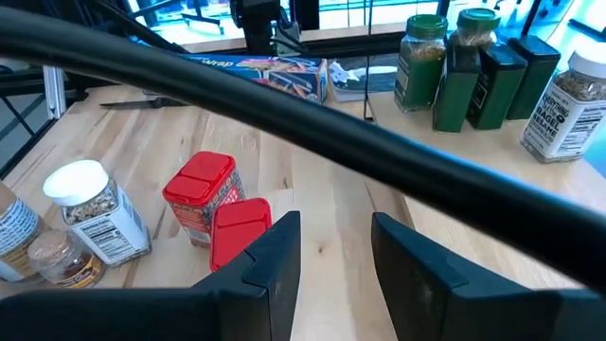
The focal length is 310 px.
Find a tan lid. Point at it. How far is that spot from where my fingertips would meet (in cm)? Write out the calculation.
Where the fingertips would meet: pixel (338, 224), depth ≈ 10.9 cm
Tan lid: pixel (49, 247), depth ≈ 26.5 cm
Ahead = object depth - fingertip depth = 26.5 - 10.9 = 15.6 cm
Right of the fingertips ≈ -23.6 cm
Down from the fingertips ≈ 4.7 cm
Straight-line distance = sqrt(ahead^2 + right^2 + down^2) = sqrt(15.6^2 + (-23.6)^2 + 4.7^2) = 28.7 cm
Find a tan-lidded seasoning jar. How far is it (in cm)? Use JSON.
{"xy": [70, 266], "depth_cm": 27.3}
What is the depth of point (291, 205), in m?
0.36
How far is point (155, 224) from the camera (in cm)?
35.1
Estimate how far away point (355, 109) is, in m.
0.49
